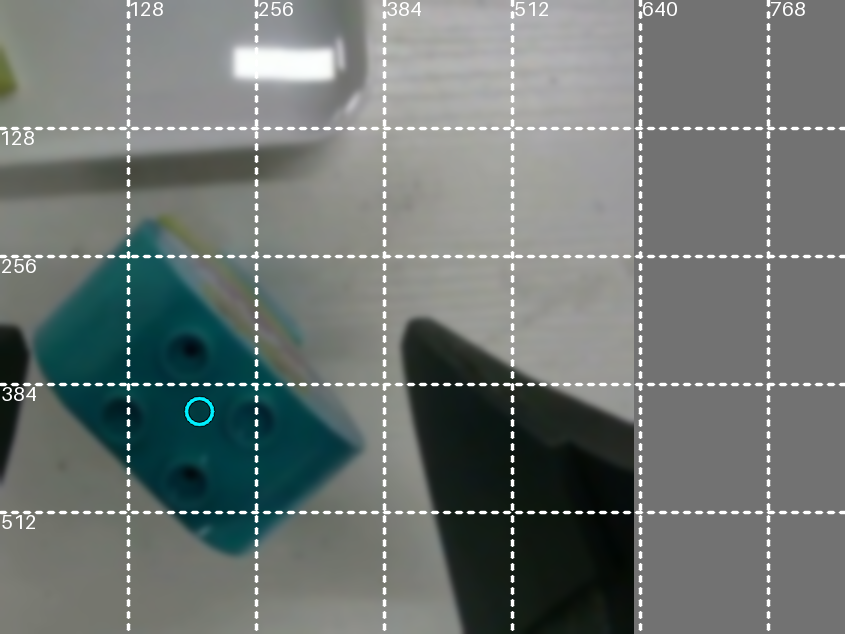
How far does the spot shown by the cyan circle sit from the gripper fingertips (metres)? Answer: 0.029 m
